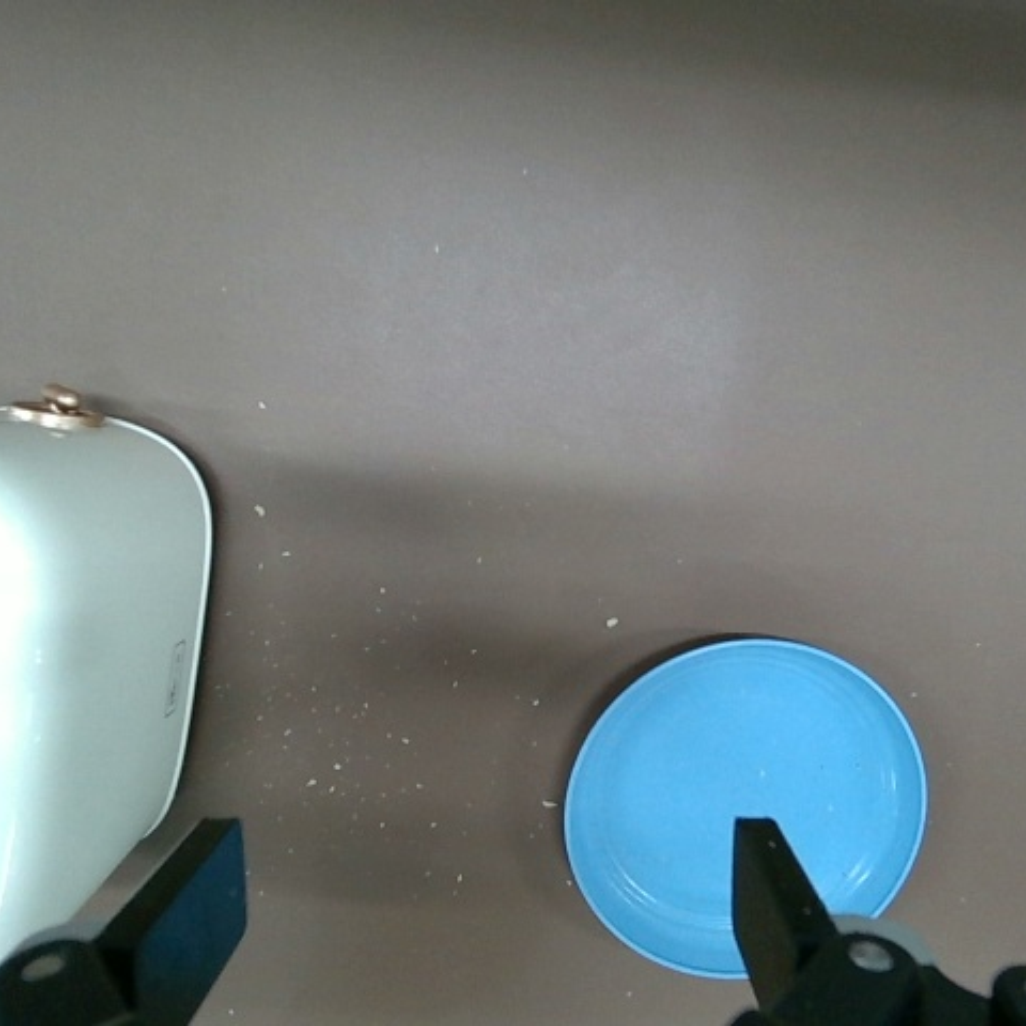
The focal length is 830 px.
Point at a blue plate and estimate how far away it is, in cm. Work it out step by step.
Location: (738, 727)
Edges: (576, 879), (905, 725)
Span in pixels = sqrt((905 - 576)**2 + (879 - 725)**2) = 363 px
True span ~ 19.8 cm
Distance from the camera = focal length * true span / span in pixels = 830 * 19.8 / 363 = 45.3 cm
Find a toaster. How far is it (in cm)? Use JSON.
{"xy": [35, 535], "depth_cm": 28.2}
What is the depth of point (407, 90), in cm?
40.6
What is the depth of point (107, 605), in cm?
32.2
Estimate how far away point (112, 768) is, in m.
0.35
